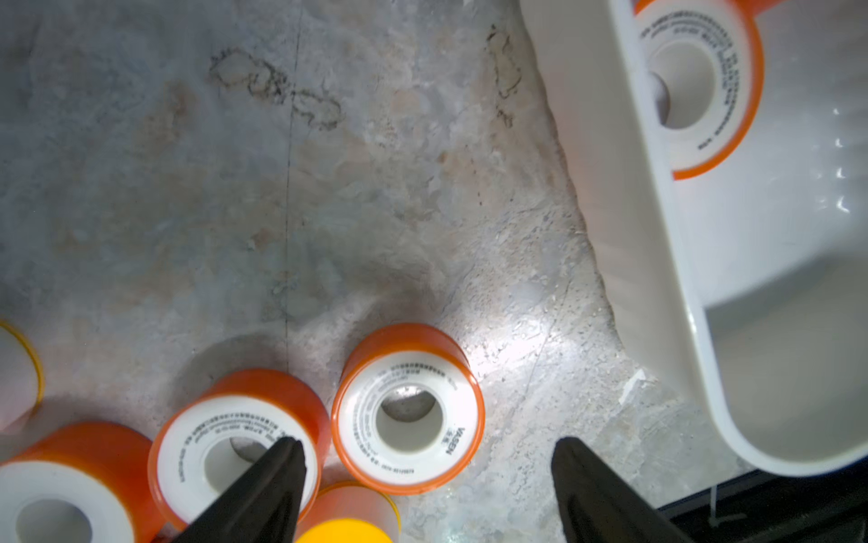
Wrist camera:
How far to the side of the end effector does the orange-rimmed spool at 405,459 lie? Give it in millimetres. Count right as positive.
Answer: -12
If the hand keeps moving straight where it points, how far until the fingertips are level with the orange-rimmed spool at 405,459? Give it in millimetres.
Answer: 34
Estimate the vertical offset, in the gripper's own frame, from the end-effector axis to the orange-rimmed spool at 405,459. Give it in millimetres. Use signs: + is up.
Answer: -56
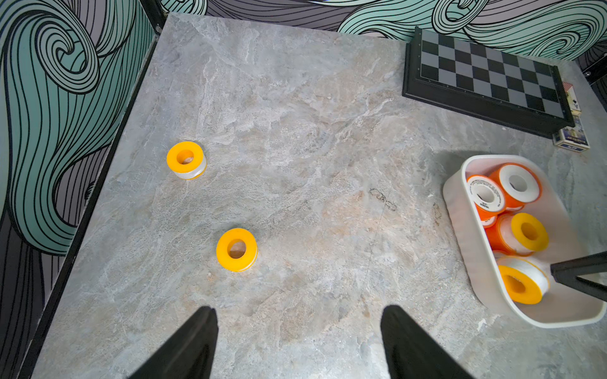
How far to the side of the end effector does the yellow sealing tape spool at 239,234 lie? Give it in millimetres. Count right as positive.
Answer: -95
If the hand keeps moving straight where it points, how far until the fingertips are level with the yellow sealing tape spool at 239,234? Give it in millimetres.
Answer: 205
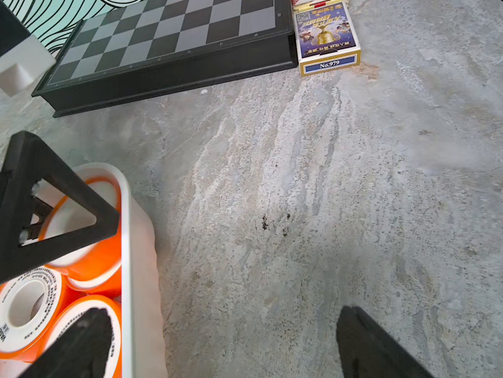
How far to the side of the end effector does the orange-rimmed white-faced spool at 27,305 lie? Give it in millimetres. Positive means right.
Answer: -153
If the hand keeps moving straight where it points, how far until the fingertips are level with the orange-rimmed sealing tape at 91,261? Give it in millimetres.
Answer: 87
